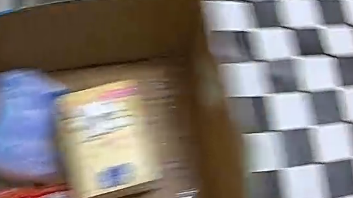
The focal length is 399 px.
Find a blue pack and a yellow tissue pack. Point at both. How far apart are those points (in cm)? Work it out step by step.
Blue pack: at (23, 126), depth ≈ 34.9 cm
Yellow tissue pack: at (111, 139), depth ≈ 32.8 cm
Offset in the image plane ≈ 8.1 cm
Depth offset = 34.9 - 32.8 = 2.1 cm
Distance = √(offset in the image plane² + depth offset²) = √(8.1² + 2.1²) = 8.4 cm
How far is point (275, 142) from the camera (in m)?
0.38
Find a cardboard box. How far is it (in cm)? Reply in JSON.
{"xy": [211, 147], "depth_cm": 33.5}
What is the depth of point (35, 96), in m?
0.36
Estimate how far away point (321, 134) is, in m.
0.38
